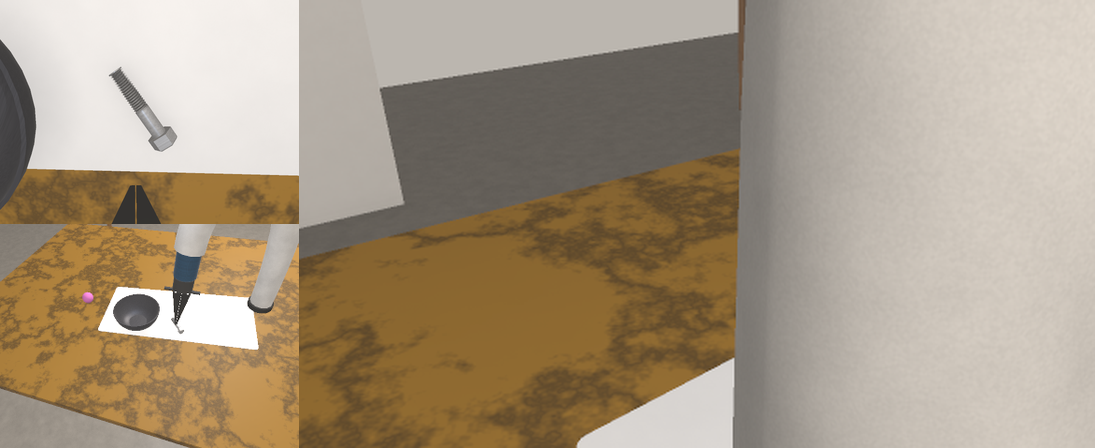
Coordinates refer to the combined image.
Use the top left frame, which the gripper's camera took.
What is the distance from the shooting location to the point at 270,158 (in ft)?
0.659

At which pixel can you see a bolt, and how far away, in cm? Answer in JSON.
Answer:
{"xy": [145, 114], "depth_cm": 17.8}

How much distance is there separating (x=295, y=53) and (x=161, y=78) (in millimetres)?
100

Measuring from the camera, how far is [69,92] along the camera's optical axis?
7.49 inches

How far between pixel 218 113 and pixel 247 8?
0.080m

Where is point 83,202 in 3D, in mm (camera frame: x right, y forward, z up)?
(-61, 219, -84)

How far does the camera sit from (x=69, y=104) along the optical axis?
0.633ft

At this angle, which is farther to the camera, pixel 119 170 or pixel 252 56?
pixel 119 170

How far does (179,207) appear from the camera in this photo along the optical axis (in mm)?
217

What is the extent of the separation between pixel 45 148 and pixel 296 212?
231mm

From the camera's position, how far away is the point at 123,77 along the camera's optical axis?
174 mm

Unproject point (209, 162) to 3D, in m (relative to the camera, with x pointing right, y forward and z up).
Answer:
(0.051, 0.203, -0.043)

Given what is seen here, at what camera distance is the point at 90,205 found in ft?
0.720

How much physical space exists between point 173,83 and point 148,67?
0.076 feet

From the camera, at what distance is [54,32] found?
178 mm

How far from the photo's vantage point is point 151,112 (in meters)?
0.180

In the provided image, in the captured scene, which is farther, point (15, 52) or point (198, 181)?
point (198, 181)
